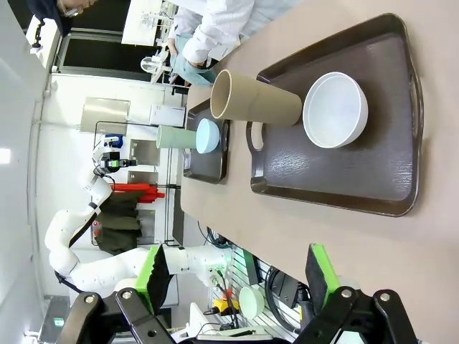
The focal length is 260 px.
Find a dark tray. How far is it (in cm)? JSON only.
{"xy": [370, 175], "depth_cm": 34.5}
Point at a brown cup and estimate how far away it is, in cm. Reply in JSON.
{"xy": [239, 98], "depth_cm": 41.0}
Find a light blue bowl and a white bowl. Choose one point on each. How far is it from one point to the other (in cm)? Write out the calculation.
Light blue bowl: at (208, 134), depth ≈ 78.2 cm
White bowl: at (335, 109), depth ≈ 39.1 cm
Difference in the image plane ≈ 23.8 cm
Depth difference = 78.2 - 39.1 = 39.1 cm
Total distance = √(difference in the image plane² + depth difference²) = √(23.8² + 39.1²) = 45.8 cm
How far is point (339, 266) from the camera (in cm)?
38.7
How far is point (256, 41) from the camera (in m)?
0.65
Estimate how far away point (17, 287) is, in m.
2.61
